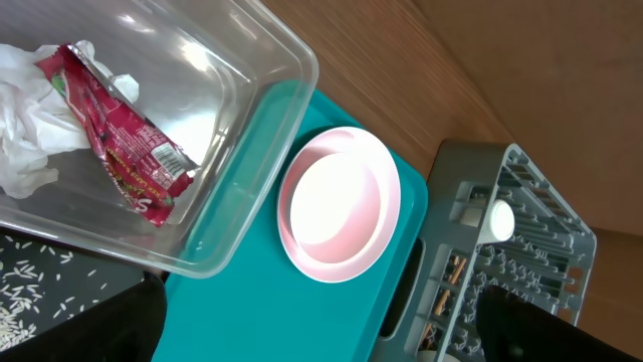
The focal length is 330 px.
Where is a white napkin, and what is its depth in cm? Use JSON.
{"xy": [41, 129], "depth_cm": 21.5}
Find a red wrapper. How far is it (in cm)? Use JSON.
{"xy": [144, 159], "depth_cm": 26.1}
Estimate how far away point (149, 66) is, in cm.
27.5
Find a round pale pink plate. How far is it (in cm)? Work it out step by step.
Position in the image: (347, 260)
Edge pixels: (339, 128), (339, 282)
Apparent size = 282 - 128 = 154 px
Actual size ≈ 18.4 cm
Depth = focal length × actual size / apparent size = 330 × 18.4 / 154 = 39.4 cm
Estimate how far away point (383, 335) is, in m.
0.466
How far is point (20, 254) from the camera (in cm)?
23.8
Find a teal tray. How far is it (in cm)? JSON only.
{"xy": [253, 315], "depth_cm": 35.8}
